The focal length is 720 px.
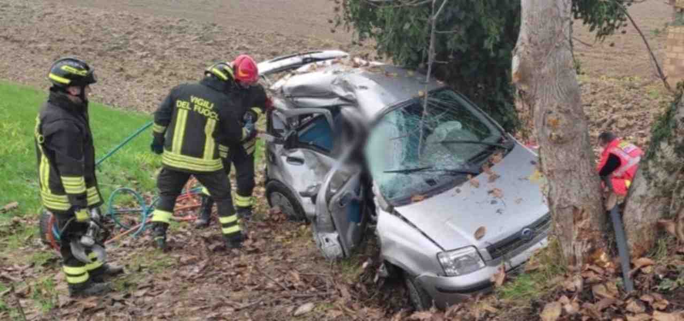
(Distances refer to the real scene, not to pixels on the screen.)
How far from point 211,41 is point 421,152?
1362 centimetres

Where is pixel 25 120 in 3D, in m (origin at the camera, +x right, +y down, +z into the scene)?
(-5.04, -0.63, 11.40)

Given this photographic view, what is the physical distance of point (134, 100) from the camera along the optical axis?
14891mm

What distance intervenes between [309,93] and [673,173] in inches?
171

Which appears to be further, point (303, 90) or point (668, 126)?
point (303, 90)

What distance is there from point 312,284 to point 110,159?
5042 mm

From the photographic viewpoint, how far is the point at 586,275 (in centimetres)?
411

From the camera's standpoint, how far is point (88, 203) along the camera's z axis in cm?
596

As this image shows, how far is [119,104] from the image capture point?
1459cm

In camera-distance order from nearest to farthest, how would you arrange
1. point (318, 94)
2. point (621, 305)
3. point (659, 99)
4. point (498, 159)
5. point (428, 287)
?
1. point (621, 305)
2. point (428, 287)
3. point (498, 159)
4. point (318, 94)
5. point (659, 99)

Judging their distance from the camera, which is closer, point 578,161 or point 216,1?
point 578,161

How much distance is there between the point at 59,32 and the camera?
1956 cm

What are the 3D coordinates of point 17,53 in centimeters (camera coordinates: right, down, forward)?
(-810, -268, 1789)

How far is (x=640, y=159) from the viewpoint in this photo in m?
4.18

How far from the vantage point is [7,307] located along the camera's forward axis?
5.89 m

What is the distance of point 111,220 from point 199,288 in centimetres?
244

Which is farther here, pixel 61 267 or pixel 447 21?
pixel 447 21

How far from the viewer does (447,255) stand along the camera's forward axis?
200 inches

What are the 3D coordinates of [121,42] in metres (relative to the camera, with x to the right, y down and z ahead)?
(-5.78, -3.10, 18.80)

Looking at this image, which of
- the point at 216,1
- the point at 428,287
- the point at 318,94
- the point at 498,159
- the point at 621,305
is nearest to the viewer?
the point at 621,305

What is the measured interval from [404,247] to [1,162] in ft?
20.7

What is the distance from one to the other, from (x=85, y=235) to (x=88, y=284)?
1.61ft

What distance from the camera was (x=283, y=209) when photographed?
7766mm
